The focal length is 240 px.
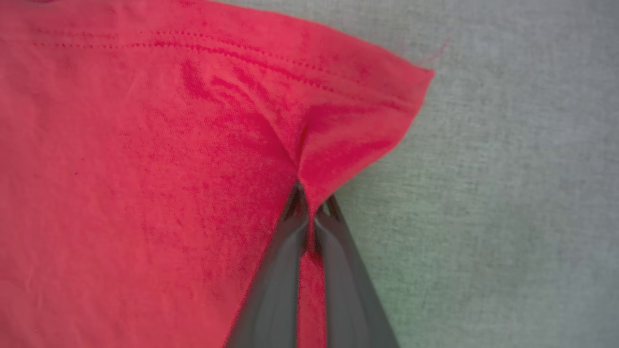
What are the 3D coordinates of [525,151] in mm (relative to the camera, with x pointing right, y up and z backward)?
(88, 8, -93)

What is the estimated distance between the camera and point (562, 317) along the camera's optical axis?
0.11 m

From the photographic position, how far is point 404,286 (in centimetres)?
10.1

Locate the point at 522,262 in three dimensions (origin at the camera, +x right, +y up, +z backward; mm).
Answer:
(95, -40, -101)

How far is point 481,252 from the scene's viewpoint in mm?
99

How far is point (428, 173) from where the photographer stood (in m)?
0.10

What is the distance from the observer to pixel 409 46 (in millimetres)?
91

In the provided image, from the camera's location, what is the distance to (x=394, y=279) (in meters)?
0.10

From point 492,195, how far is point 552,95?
1.84 inches

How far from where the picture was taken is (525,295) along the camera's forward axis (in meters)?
0.10

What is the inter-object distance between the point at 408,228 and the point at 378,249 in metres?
0.01

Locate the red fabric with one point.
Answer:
[145,169]

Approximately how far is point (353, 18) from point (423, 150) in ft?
0.19

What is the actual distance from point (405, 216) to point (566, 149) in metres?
0.07

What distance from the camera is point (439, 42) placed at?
0.09 m
